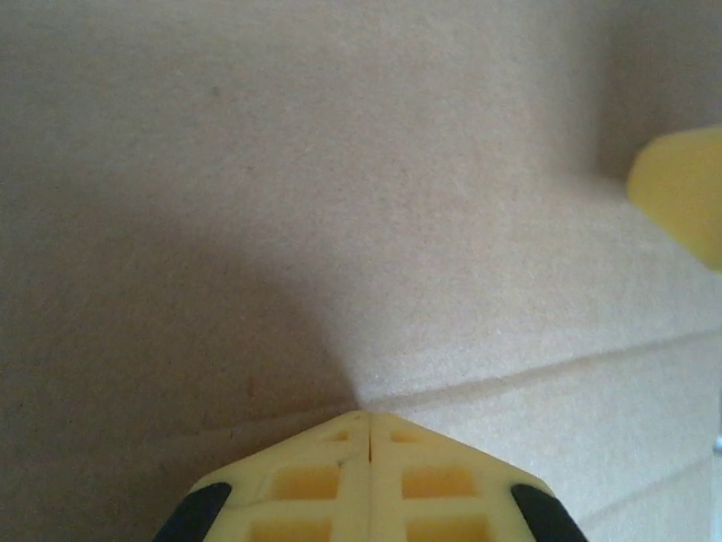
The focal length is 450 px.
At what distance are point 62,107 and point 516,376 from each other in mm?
117

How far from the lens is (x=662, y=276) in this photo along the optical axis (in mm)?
158

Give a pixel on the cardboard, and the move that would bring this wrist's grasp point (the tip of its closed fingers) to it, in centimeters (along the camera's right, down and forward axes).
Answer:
(339, 169), offset (-0.5, -5.5, -0.3)

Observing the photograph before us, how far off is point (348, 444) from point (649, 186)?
10.2 centimetres

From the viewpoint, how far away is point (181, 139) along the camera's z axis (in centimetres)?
7.6

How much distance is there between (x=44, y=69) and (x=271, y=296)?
5.0cm

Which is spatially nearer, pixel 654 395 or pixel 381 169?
pixel 381 169

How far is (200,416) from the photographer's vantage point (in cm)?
7.9

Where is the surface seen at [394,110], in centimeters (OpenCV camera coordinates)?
(0.8, -3.6, 9.7)

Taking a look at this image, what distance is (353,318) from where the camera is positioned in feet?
0.310

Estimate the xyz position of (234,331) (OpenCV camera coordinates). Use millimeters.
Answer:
(-23, 10, 81)

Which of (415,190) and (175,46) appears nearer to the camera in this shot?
(175,46)

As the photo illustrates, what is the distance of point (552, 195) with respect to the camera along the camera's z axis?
0.125 meters

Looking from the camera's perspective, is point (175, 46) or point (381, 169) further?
point (381, 169)

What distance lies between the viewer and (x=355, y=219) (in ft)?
0.307

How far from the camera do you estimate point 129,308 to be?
72mm

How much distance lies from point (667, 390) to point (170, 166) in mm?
182

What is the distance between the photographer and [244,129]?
0.081 meters
